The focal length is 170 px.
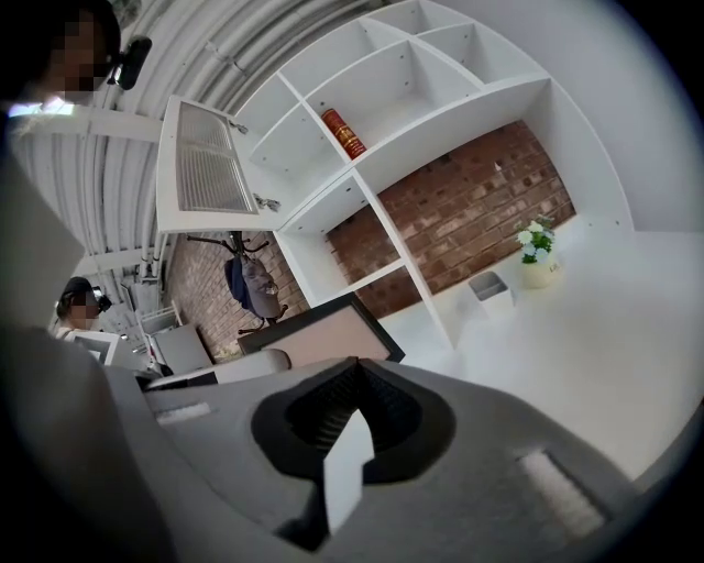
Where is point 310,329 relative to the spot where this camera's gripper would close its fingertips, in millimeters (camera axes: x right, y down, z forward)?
(-40, 5, 71)

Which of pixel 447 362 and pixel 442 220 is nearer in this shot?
pixel 447 362

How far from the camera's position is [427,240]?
2.019 ft

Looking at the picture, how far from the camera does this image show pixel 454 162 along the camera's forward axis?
0.517m

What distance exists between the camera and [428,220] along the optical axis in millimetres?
600

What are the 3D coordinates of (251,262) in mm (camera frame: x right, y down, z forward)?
(-442, -67, 654)

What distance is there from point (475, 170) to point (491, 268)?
38.6 centimetres

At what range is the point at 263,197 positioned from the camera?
0.471m

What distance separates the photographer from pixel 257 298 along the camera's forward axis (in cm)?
60.6

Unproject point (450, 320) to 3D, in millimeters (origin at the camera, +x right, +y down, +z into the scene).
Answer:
(298, 132, 460)

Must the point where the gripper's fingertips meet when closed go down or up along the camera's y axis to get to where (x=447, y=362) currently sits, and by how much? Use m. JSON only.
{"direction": "down", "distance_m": 0.142}

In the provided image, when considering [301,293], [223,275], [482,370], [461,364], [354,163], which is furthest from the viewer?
[223,275]

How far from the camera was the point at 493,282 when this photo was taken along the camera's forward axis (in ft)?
1.319

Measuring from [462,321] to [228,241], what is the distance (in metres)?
1.461

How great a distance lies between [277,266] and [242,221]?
1.858 ft

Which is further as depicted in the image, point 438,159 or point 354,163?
point 438,159

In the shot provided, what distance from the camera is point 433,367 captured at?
1.111 ft

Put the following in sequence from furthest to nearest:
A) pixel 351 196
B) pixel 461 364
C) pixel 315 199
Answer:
pixel 351 196, pixel 315 199, pixel 461 364

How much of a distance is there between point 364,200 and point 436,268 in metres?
0.381

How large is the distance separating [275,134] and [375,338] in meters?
0.696

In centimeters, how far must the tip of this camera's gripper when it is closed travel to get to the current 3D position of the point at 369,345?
10.0

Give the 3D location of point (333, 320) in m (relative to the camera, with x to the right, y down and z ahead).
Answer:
(-0.024, 0.053, 0.199)

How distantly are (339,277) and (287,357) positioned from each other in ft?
1.695

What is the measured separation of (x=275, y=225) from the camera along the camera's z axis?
469 millimetres

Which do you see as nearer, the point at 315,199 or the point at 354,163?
the point at 354,163

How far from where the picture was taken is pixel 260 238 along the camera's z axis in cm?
92.5

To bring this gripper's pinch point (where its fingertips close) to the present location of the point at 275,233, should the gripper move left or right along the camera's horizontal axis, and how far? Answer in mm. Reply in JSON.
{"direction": "left", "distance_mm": 234}
